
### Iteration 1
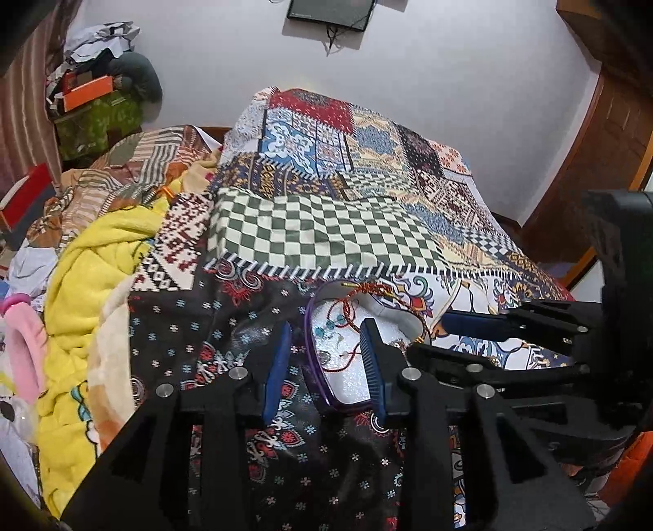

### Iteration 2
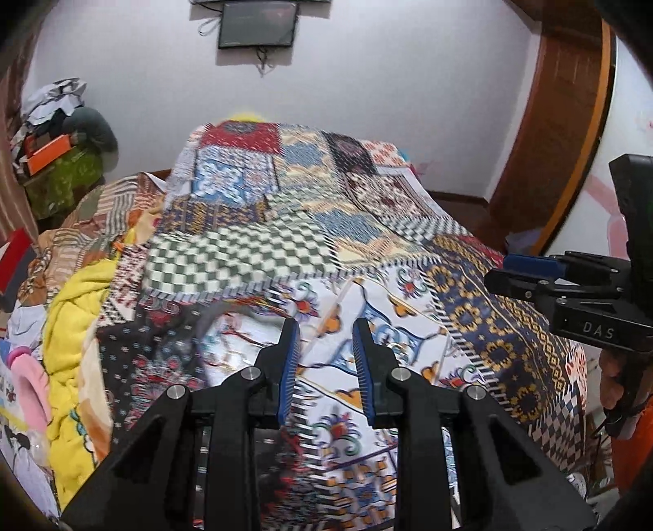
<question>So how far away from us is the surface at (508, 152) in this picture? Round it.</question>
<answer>about 162 cm</answer>
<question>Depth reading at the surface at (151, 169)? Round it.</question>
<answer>about 123 cm</answer>
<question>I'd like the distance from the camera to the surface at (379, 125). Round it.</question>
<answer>about 142 cm</answer>
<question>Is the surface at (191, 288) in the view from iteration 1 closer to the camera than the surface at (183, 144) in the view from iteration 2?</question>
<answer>yep</answer>
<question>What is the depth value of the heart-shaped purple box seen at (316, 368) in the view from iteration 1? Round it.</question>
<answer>about 15 cm</answer>
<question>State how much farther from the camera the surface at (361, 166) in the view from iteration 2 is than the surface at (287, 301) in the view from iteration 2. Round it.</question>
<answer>about 44 cm</answer>
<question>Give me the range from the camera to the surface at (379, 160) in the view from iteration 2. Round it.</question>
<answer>about 76 cm</answer>
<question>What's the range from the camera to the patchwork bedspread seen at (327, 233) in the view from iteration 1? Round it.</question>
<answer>about 26 cm</answer>
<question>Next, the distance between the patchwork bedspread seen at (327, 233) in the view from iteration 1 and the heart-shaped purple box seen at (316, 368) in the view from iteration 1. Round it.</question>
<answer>about 15 cm</answer>
